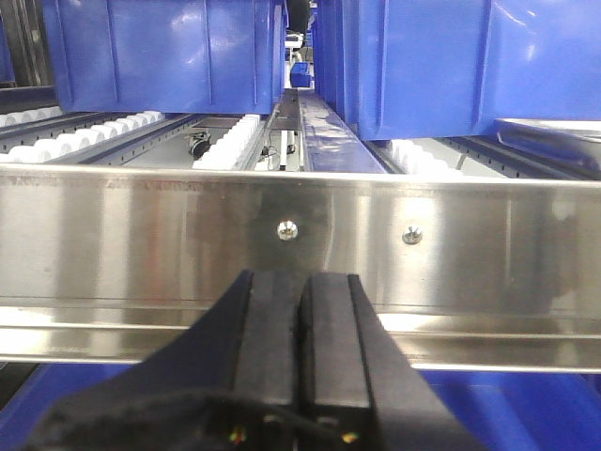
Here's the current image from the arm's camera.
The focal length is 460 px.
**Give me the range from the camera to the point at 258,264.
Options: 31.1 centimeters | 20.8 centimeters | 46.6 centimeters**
20.8 centimeters

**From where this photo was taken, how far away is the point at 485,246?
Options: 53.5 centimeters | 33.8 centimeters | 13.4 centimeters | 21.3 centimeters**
21.3 centimeters

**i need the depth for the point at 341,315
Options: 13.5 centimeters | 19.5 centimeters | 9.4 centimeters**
9.4 centimeters

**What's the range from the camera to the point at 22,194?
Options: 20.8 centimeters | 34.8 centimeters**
20.8 centimeters

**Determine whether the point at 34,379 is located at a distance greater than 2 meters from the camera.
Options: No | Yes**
No

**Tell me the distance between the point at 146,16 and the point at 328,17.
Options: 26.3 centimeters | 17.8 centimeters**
26.3 centimeters

